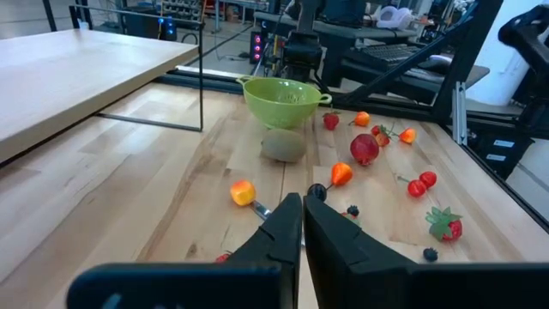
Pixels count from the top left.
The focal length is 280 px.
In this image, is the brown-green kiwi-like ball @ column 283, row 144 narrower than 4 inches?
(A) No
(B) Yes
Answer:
B
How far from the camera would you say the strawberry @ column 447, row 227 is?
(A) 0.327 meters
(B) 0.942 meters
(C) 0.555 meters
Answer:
A
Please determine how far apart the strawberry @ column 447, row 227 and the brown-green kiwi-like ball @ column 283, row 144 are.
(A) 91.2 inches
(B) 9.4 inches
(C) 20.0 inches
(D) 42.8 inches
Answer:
B
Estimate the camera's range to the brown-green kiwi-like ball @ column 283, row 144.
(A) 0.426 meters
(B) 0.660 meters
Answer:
A
